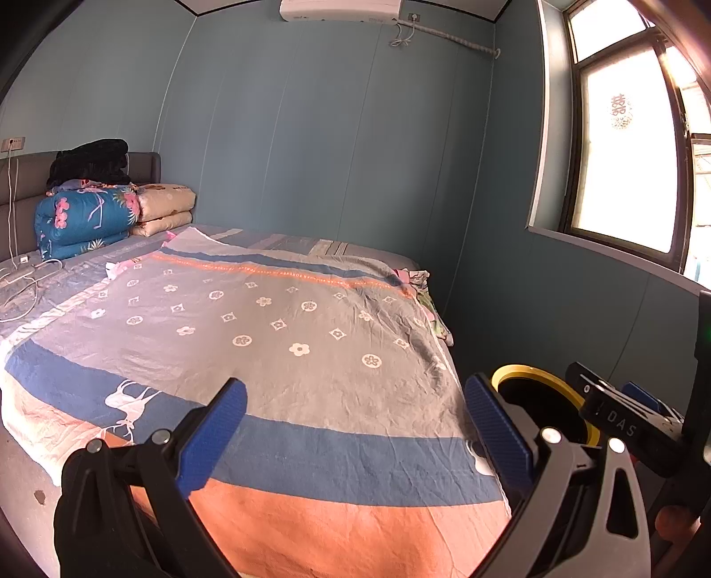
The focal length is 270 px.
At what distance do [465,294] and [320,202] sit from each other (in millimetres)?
1147

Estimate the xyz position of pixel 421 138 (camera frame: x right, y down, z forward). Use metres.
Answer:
(0.442, -1.105, 1.573)

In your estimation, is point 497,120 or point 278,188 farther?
point 278,188

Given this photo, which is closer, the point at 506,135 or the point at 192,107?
the point at 506,135

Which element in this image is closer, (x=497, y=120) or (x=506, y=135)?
(x=506, y=135)

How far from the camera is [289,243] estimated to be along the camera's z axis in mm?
1642

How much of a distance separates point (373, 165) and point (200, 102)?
1614mm

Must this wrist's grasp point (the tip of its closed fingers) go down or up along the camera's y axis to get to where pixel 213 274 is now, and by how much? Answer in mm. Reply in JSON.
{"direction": "up", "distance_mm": 130}

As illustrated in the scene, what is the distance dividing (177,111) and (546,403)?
9.809 feet

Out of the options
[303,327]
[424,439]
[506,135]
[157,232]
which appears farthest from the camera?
[157,232]

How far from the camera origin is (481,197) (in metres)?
1.52

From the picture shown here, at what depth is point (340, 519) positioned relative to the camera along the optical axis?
0.24 m

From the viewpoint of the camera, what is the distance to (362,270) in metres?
1.05

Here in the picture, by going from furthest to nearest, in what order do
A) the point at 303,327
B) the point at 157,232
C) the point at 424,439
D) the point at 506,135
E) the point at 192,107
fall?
the point at 192,107, the point at 157,232, the point at 506,135, the point at 303,327, the point at 424,439

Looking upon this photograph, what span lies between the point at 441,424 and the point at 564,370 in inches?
19.46

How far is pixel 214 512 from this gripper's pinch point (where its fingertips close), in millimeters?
269

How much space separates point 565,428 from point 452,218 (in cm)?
158.5

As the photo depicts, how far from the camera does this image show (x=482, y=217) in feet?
4.88

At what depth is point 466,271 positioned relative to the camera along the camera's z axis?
1.64 m

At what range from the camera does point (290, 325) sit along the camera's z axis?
67.0cm

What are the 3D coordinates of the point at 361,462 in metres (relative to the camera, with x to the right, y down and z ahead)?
(0.008, 0.225, 0.336)

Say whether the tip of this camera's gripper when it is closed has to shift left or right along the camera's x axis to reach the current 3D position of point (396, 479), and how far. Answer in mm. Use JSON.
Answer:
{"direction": "right", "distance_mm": 56}

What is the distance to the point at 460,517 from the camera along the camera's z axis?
253 mm

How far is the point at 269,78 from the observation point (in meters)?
1.48

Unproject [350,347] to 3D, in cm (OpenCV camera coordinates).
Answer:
(-1.1, 10.5, 62.9)

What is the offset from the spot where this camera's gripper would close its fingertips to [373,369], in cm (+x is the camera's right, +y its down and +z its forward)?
(3.9, 10.8, 43.5)

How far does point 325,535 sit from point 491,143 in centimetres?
196.1
